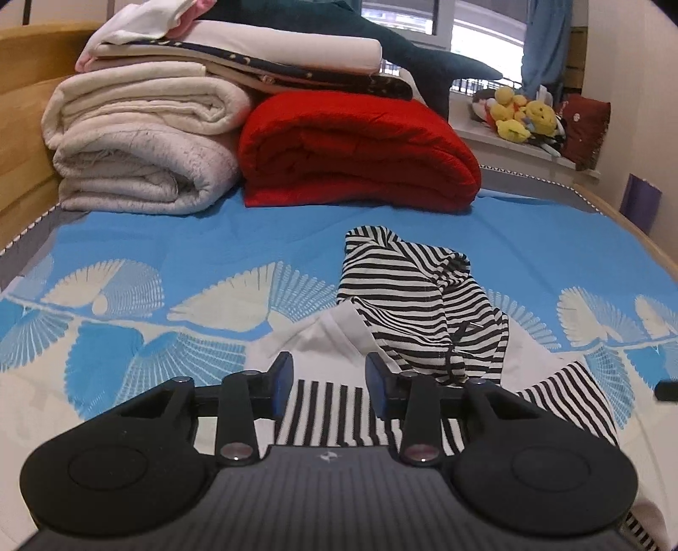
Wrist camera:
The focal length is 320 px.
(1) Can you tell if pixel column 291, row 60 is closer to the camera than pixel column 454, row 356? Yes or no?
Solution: No.
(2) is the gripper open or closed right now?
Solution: it's open
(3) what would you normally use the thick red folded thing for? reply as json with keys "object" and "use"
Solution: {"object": "red folded blanket", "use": "keeping warm in bed"}
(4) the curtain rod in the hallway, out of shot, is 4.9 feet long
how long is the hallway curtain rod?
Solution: 4.9 feet
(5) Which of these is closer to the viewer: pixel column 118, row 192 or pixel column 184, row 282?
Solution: Pixel column 184, row 282.
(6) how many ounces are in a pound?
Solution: there are 16 ounces in a pound.
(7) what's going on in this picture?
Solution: a black gripper is over a bed with a black and white striped garment lying on it, with folded bedding stacked behind and some yellow plush toys by the window.
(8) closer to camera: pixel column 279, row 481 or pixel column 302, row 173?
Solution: It's pixel column 279, row 481.
